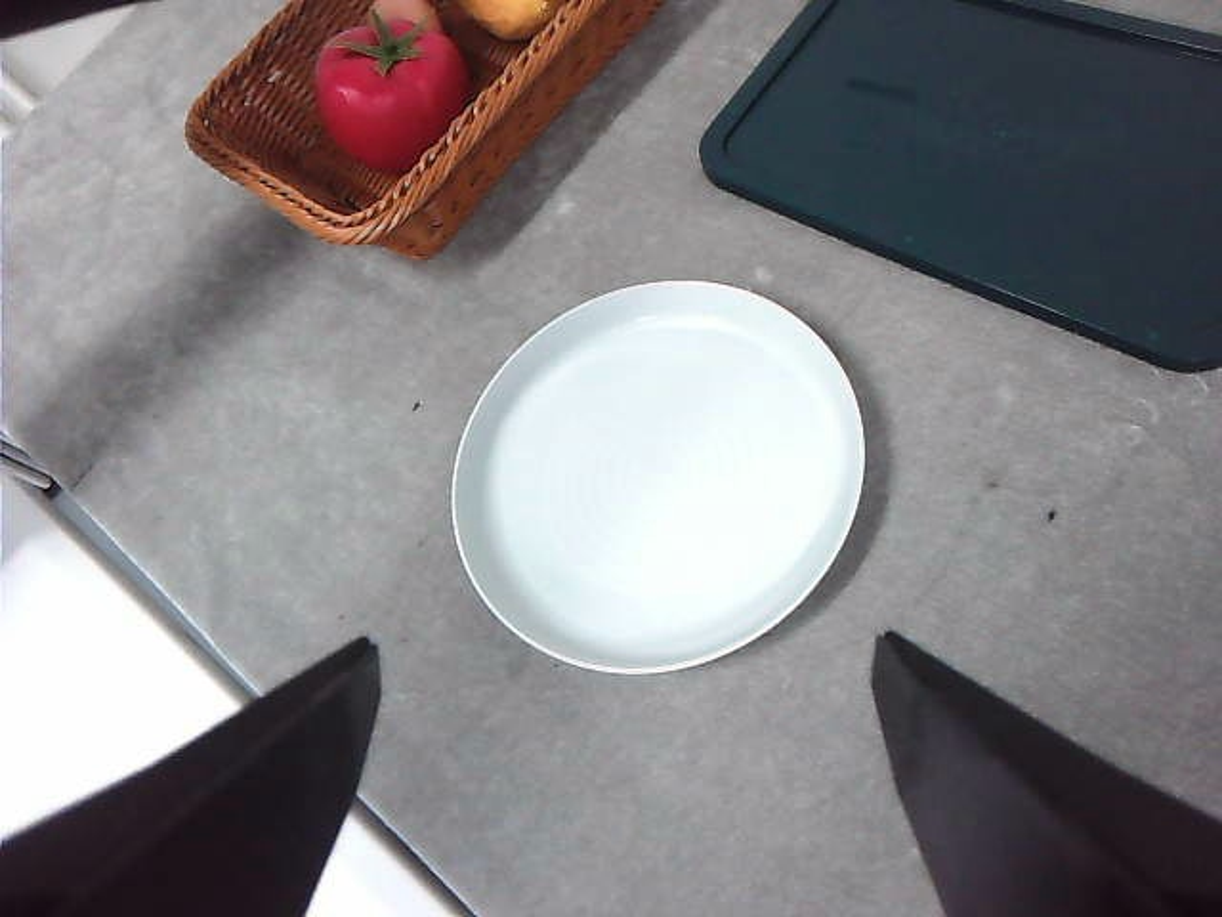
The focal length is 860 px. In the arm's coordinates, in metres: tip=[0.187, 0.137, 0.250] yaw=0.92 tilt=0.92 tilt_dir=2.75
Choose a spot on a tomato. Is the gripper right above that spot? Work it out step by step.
Tomato: pixel (392, 85)
Spot straight below the gripper: (826, 831)
Error right in the image ~ -0.176 m
Error up in the image ~ 0.359 m
Image right, in the arm's axes = (cos(yaw), sin(yaw)) = (cos(0.92), sin(0.92)) = (0.606, 0.796)
Image up, in the arm's axes = (-sin(yaw), cos(yaw)) = (-0.796, 0.606)
Move = error right * image right + error up * image up = -0.176 * (0.606, 0.796) + 0.359 * (-0.796, 0.606) = (-0.392, 0.077) m
Goal = tip + move = (0.187, 0.137) + (-0.392, 0.077) = (-0.205, 0.214) m
Length of the move = sqrt((-0.392)**2 + 0.077**2) = 0.399 m
Lined up (within 0.02 m)? 0.399 >= 0.02, so no
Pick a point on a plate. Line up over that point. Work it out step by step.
Plate: pixel (659, 467)
Spot straight below the gripper: (826, 831)
Error right in the image ~ -0.056 m
Error up in the image ~ 0.151 m
Image right, in the arm's axes = (cos(yaw), sin(yaw)) = (cos(0.92), sin(0.92)) = (0.606, 0.796)
Image up, in the arm's axes = (-sin(yaw), cos(yaw)) = (-0.796, 0.606)
Move = error right * image right + error up * image up = -0.056 * (0.606, 0.796) + 0.151 * (-0.796, 0.606) = (-0.154, 0.047) m
Goal = tip + move = (0.187, 0.137) + (-0.154, 0.047) = (0.033, 0.184) m
Length of the move = sqrt((-0.154)**2 + 0.047**2) = 0.161 m
Lined up already (within 0.02 m)? 0.161 >= 0.02, so no
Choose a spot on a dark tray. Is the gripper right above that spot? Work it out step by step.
Dark tray: pixel (1024, 151)
Spot straight below the gripper: (826, 831)
Error right in the image ~ 0.123 m
Error up in the image ~ 0.283 m
Image right, in the arm's axes = (cos(yaw), sin(yaw)) = (cos(0.92), sin(0.92)) = (0.606, 0.796)
Image up, in the arm's axes = (-sin(yaw), cos(yaw)) = (-0.796, 0.606)
Move = error right * image right + error up * image up = 0.123 * (0.606, 0.796) + 0.283 * (-0.796, 0.606) = (-0.151, 0.269) m
Goal = tip + move = (0.187, 0.137) + (-0.151, 0.269) = (0.036, 0.406) m
Length of the move = sqrt((-0.151)**2 + 0.269**2) = 0.308 m
Lined up (within 0.02 m)? 0.308 >= 0.02, so no
